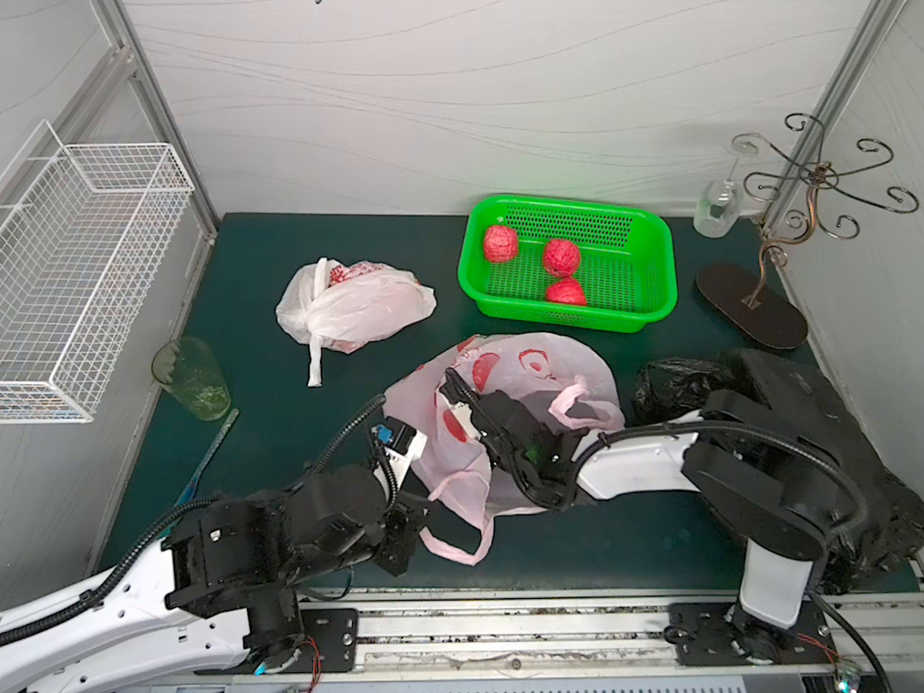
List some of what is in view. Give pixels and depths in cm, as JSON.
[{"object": "white plastic bag", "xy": [347, 309], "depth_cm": 94.8}, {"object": "clear glass bottle", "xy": [718, 210], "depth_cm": 97.2}, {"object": "white wire basket", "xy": [84, 232], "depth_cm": 77.9}, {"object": "metal hook stand", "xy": [822, 180], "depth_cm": 85.6}]
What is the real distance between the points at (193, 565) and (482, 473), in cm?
37.6
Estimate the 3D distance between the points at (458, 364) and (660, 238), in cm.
49.3
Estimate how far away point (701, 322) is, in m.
1.099
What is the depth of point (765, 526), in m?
0.480
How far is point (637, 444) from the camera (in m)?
0.592
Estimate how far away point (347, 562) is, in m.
0.562
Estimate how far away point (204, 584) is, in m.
0.469
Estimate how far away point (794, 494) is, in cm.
48.5
